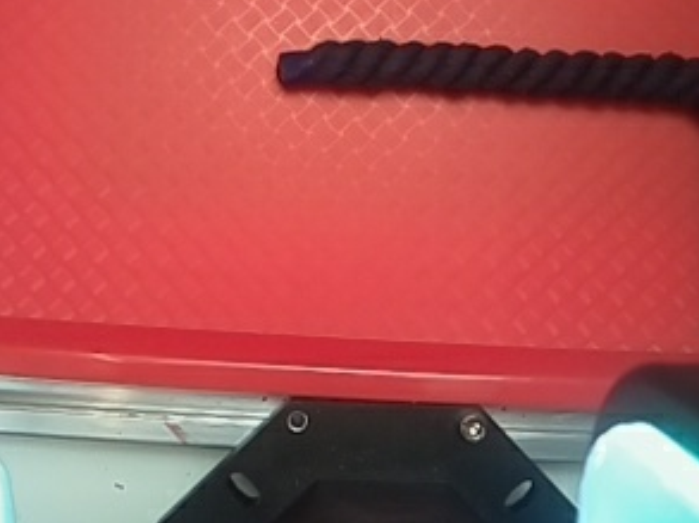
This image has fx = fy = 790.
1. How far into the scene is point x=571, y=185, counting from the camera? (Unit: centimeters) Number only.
29.4
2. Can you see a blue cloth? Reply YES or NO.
NO
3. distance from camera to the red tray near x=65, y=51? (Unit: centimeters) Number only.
27.7
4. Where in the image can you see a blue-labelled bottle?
not in frame
